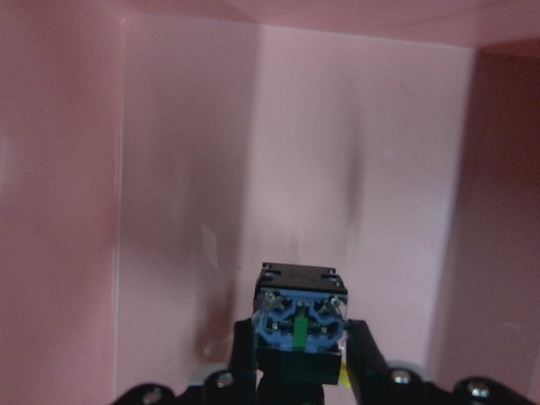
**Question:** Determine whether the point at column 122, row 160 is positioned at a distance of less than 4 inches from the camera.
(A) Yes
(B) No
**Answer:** B

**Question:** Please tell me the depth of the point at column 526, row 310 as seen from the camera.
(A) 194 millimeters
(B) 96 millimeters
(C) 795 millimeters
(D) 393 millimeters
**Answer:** A

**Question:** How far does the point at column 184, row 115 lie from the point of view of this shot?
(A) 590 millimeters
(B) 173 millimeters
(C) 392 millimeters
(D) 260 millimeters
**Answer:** B

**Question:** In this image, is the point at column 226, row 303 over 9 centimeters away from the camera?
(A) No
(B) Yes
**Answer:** B

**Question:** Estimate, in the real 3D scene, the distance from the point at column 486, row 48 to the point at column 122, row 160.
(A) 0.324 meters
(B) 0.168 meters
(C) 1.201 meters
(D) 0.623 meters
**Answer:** B

